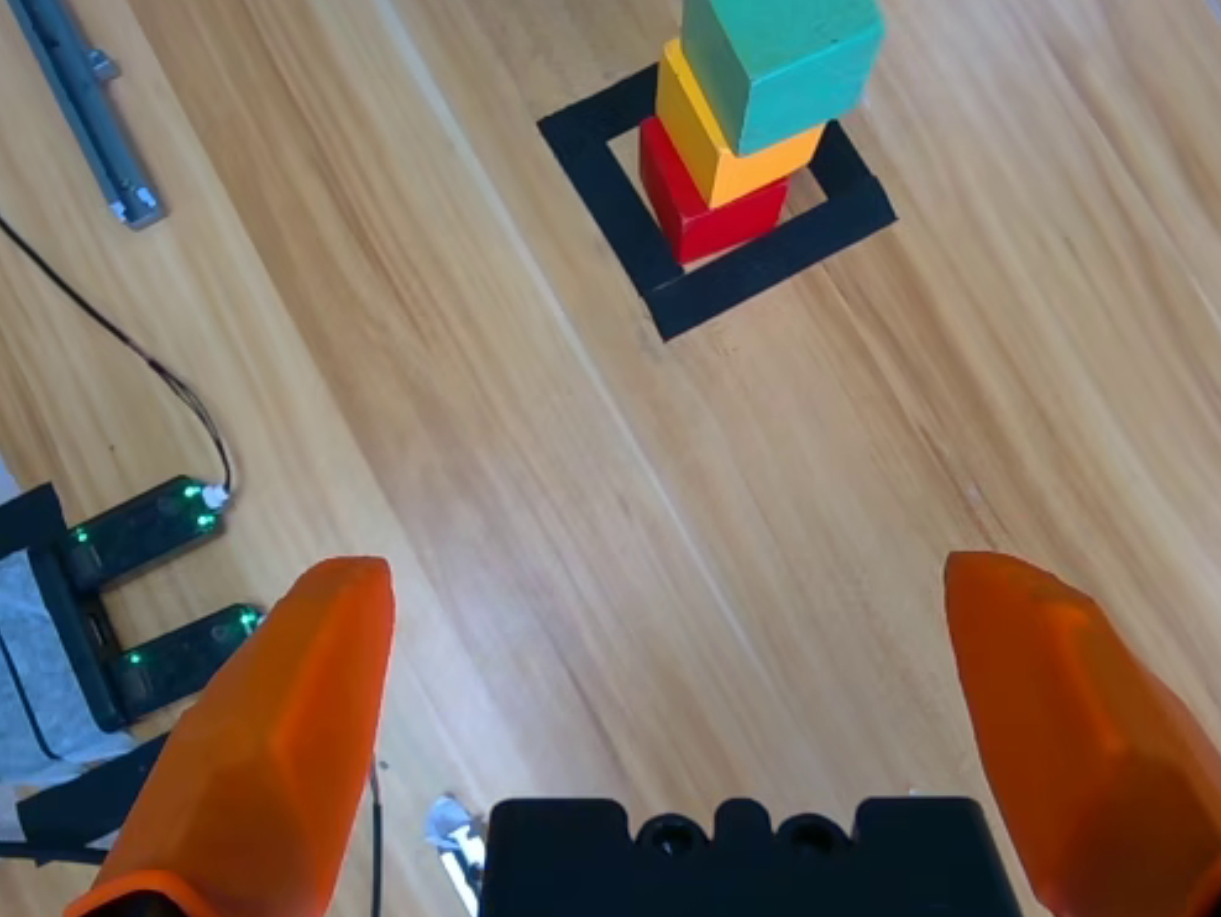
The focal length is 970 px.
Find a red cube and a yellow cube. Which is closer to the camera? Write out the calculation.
Red cube: pixel (700, 231), depth ≈ 34.5 cm
Yellow cube: pixel (722, 174), depth ≈ 30.4 cm
Compare the depths: 30.4 < 34.5
Answer: yellow cube
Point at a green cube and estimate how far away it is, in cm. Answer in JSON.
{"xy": [784, 25], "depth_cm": 25.3}
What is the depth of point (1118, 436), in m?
0.36
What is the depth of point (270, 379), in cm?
36.6
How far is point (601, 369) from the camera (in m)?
0.36
